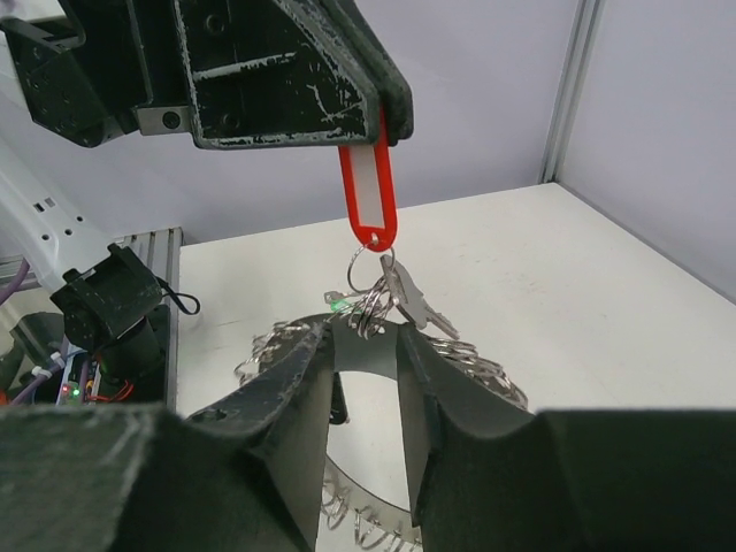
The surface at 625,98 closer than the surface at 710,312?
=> No.
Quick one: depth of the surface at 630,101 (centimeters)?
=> About 70.3 centimetres from the camera.
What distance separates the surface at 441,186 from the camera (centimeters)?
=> 86.3 centimetres from the camera.
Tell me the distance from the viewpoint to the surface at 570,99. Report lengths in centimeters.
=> The camera is 81.1 centimetres from the surface at 570,99.
